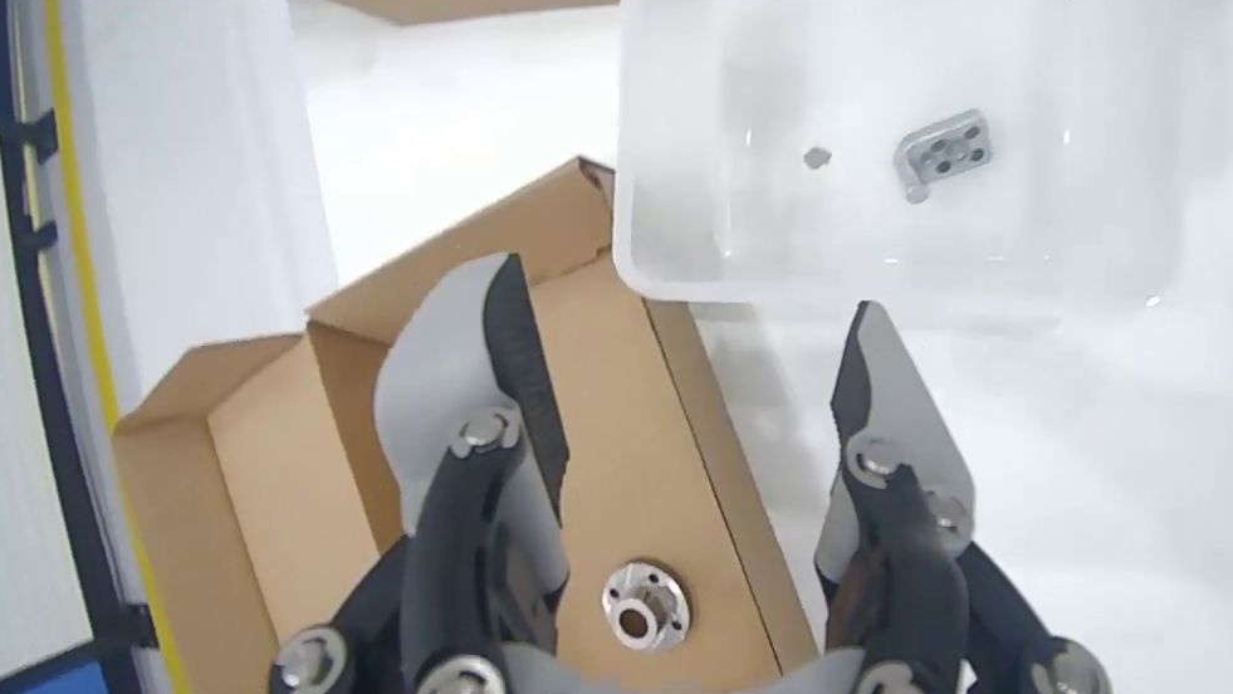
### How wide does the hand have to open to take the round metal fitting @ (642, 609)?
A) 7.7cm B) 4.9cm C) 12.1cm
B

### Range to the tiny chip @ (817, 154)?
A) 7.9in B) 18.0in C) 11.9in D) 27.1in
C

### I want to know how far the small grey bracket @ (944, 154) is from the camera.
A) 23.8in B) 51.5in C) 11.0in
C

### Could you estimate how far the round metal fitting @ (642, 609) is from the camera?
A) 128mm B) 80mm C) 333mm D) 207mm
C

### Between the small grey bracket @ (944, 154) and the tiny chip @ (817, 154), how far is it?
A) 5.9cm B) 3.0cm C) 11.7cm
A

